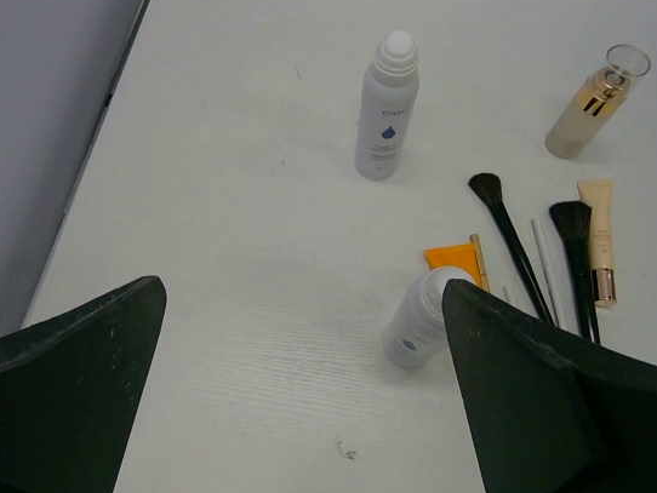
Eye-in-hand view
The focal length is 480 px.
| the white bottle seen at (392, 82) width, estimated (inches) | 1.5 |
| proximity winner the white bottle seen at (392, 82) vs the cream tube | white bottle |
